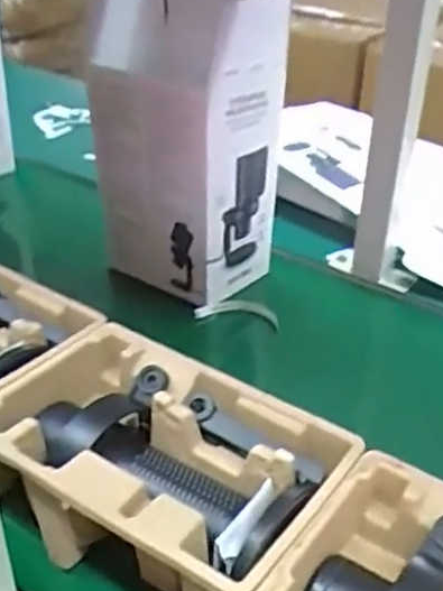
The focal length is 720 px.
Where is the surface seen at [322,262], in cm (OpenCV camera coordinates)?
(11.9, -3.8, 84.7)

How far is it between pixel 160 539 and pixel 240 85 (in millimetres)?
431

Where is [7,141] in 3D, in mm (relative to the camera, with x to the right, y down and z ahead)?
(-310, -222, 1089)

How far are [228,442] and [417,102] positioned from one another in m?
0.396

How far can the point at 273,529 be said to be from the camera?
0.405 m

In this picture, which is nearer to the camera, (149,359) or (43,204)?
(149,359)

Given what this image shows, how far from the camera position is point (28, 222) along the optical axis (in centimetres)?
115.0

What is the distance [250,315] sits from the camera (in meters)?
0.777

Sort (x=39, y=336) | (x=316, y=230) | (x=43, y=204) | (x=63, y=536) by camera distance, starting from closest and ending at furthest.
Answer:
(x=63, y=536) < (x=39, y=336) < (x=316, y=230) < (x=43, y=204)

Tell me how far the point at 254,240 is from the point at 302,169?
7.31 inches

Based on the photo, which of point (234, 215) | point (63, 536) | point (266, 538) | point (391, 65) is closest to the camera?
point (266, 538)

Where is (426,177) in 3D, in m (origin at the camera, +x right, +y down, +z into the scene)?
(0.253, -0.145, 0.889)

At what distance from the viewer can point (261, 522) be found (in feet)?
1.343

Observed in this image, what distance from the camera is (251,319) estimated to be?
0.780 metres

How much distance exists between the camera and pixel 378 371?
73.9cm

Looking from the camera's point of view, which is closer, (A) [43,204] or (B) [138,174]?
(B) [138,174]

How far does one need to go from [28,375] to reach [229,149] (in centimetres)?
31.4

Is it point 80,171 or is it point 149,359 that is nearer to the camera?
point 149,359

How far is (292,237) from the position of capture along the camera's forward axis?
885mm

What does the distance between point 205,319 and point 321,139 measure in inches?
13.85

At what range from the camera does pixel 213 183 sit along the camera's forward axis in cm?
68.7

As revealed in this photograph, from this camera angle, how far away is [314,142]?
96.8 cm

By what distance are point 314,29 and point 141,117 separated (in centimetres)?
126.7
